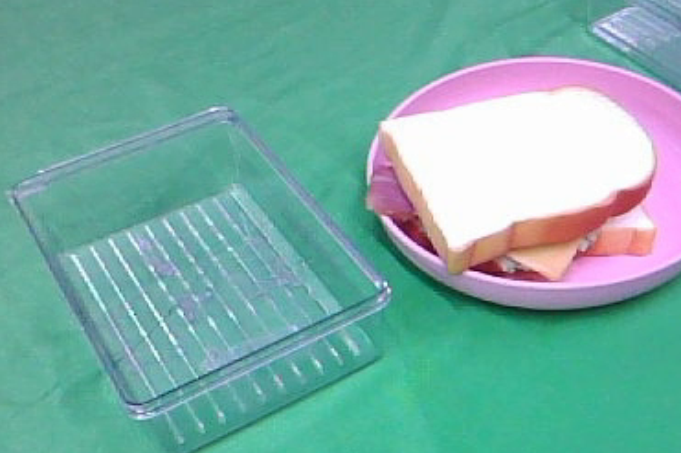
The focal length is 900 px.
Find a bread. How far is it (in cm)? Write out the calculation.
Pixel: (525, 169)
Edge pixels: (410, 199), (647, 134)
Apparent size = sqrt((647 - 410)^2 + (199 - 134)^2) = 246 px
True size: about 13.9 cm
Depth = focal length * true size / apparent size = 900 * 13.9 / 246 = 50.9 cm
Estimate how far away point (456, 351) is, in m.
0.47
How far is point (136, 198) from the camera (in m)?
0.54
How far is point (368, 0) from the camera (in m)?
0.71
